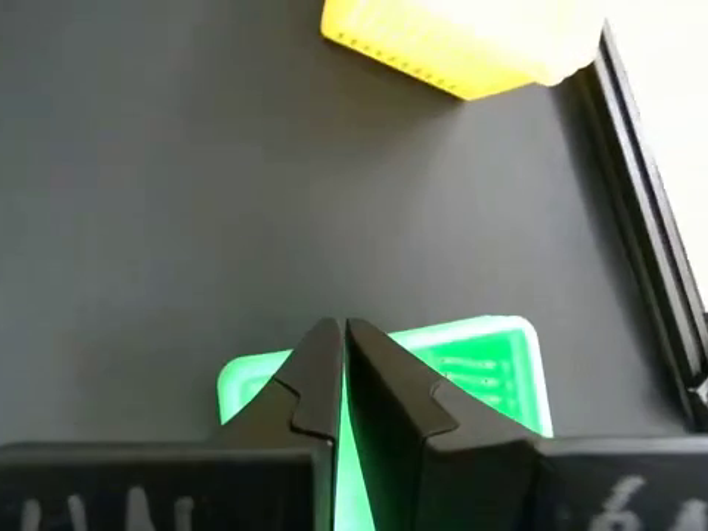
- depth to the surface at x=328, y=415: 0.065m
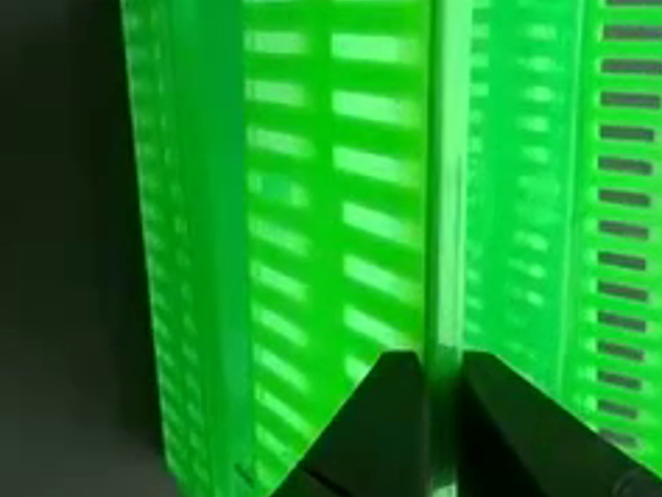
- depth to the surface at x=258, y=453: 0.172m
